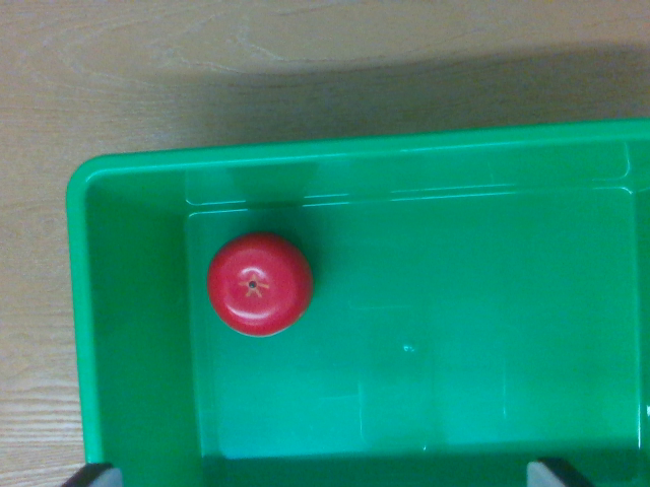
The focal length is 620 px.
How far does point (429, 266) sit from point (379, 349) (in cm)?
7.6

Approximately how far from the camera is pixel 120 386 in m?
0.392

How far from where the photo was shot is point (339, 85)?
0.478 meters

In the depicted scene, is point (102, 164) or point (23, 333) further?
point (23, 333)

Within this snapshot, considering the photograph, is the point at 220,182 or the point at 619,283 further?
the point at 619,283

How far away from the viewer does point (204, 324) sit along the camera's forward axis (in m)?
0.491

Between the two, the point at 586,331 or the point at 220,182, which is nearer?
the point at 220,182

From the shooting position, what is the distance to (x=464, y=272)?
0.477 meters

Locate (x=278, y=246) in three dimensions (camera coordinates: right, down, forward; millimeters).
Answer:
(-35, -3, 429)

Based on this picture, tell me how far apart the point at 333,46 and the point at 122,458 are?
1.071ft

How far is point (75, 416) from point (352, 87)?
34.6 cm

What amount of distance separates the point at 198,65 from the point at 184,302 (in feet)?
0.607

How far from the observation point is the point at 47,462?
1.684 ft

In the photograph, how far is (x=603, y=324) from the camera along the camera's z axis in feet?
1.549

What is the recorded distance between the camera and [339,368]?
48.6 cm

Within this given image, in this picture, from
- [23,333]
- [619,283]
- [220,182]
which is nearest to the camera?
[220,182]

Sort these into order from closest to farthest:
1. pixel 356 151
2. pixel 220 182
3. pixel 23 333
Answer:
1. pixel 356 151
2. pixel 220 182
3. pixel 23 333

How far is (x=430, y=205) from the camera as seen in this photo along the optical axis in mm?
476

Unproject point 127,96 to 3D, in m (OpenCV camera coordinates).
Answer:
(-0.158, -0.121, 0.490)

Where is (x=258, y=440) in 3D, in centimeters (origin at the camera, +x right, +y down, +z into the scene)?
(-5.6, 15.1, 49.2)

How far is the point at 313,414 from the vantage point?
1.603ft

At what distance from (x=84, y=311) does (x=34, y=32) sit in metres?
0.260

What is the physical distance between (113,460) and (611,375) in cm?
35.9
